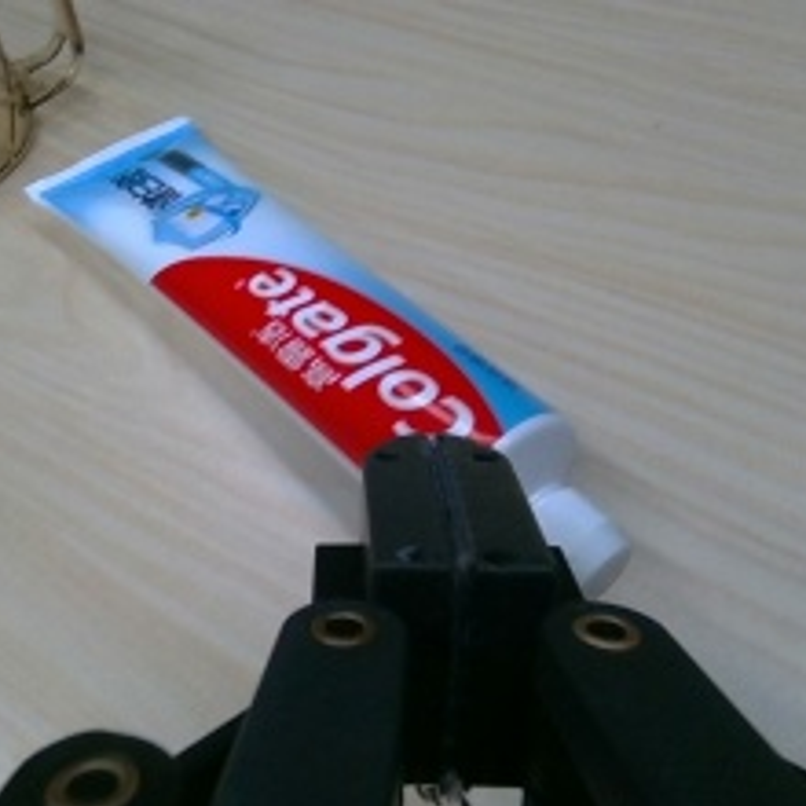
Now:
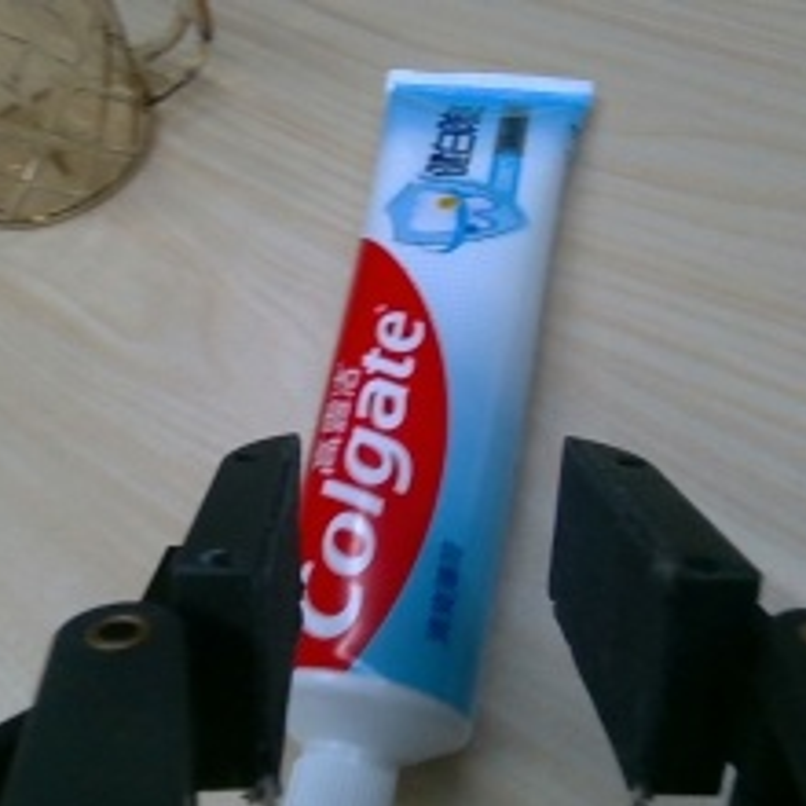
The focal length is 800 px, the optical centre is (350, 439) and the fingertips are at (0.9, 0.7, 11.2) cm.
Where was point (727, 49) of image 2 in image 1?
[526, 56]
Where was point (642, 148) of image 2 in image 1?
[450, 136]
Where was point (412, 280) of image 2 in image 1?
[237, 257]
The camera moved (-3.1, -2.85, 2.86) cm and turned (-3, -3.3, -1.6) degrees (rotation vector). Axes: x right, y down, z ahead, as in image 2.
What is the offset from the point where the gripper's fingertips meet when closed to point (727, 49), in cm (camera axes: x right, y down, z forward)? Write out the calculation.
Same point in image 1: (526, 56)
Lens distortion: small
With the camera's turn undone = (526, 56) rotated by (3, 3.3, 1.6) degrees = (592, 3)
Parallax in x = 592 - 727 = -135 px
Pixels from centre = 592 - 350 = 242 px
Depth = (focal length · move right - pixels from centre · move ahead) / parallax = (800 · (-3.1) - 242 · 2.86) / (-135) = (-2480 - 692.12) / (-135) = -3172.12 / (-135) = 23.5 cm
Right of the camera ≈ 11.2 cm
Down from the camera ≈ -11.6 cm
Offset = (right, down, depth) - fingertips = (11.2, -11.6, 23.5) - (0.9, 0.7, 11.2) = (10.3, -12.3, 12.3) cm
Would closing now pinch that exact spot? no
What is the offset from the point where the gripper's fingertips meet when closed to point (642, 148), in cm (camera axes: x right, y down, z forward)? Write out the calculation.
Same point in image 1: (450, 136)
Lens distortion: small
With the camera's turn undone = (450, 136) rotated by (3, 3.3, 1.6) degrees = (509, 88)
Parallax in x = 509 - 642 = -133 px
Pixels from centre = 509 - 350 = 159 px
Depth = (focal length · move right - pixels from centre · move ahead) / parallax = (800 · (-3.1) - 159 · 2.86) / (-133) = (-2480 - 454.74) / (-133) = -2934.74 / (-133) = 22.1 cm
Right of the camera = (x - centre x) · depth / focal length = (642 - 350) · 22.1 / 800 = 8.1 cm
Down from the camera = (y - centre y) · depth / focal length = (148 - 439) · 22.1 / 800 = -8.0 cm
Offset = (right, down, depth) - fingertips = (8.1, -8.0, 22.1) - (0.9, 0.7, 11.2) = (7.2, -8.7, 10.9) cm
Would closing now pinch that exact spot? no
